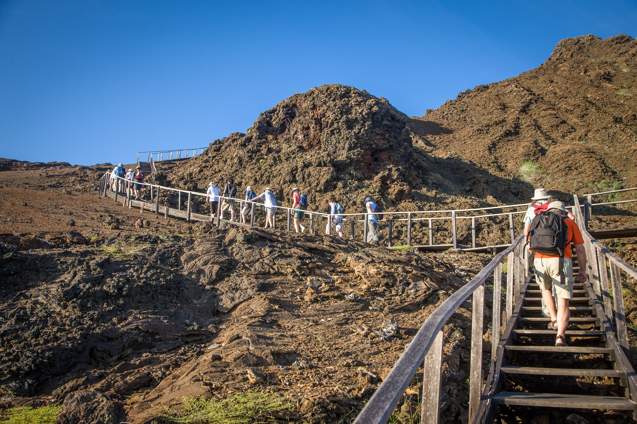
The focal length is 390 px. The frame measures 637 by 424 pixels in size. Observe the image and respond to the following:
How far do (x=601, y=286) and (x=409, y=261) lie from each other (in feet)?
10.5

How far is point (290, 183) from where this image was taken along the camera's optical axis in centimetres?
2170

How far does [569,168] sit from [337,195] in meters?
17.1

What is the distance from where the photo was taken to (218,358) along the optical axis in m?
3.93

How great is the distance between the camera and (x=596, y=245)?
488cm

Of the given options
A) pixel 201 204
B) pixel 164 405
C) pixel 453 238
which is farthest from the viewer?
pixel 201 204

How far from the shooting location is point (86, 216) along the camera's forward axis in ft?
44.3

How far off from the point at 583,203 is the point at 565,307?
740 centimetres

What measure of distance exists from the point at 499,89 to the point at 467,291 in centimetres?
4187

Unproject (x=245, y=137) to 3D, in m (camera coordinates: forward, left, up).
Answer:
(26.56, 4.93, 5.03)

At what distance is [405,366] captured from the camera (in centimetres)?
138

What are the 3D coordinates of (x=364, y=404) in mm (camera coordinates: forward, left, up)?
(3271, -387, -1606)

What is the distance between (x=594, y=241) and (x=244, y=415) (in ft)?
16.0

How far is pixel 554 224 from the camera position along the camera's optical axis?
4.22m

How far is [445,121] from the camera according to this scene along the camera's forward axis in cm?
3772

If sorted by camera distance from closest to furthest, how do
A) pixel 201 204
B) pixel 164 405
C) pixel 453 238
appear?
1. pixel 164 405
2. pixel 453 238
3. pixel 201 204

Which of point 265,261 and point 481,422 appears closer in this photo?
point 481,422

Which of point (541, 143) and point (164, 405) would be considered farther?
point (541, 143)

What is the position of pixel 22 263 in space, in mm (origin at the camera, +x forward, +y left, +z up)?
(6074, 4575, -803)

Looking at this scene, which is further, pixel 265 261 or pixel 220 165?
pixel 220 165

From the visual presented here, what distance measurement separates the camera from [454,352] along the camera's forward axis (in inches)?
171

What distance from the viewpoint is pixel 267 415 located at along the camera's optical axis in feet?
9.52

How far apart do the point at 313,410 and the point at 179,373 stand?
161 cm
